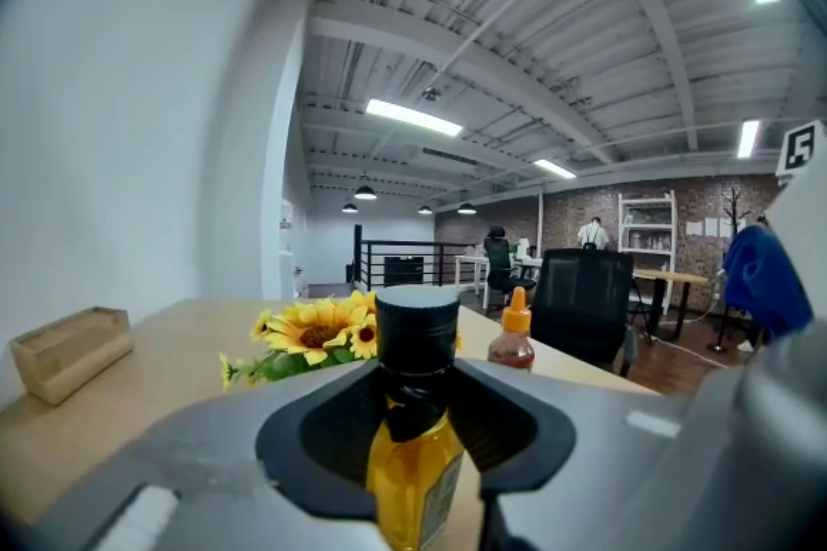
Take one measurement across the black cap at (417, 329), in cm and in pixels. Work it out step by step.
Physical size ≈ 3.5 cm
Edges: (378, 329), (456, 329)
Size in pixels = 456 - 378 = 78 px
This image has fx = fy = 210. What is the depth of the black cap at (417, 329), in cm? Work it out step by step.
Distance = focal length * physical size / size in pixels = 210 * 3.5 / 78 = 9.4 cm
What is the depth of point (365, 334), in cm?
16.3
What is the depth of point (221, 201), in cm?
82.2
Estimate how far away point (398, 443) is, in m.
0.094
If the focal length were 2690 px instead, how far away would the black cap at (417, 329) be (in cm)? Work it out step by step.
Distance = focal length * physical size / size in pixels = 2690 * 3.5 / 78 = 120.7 cm
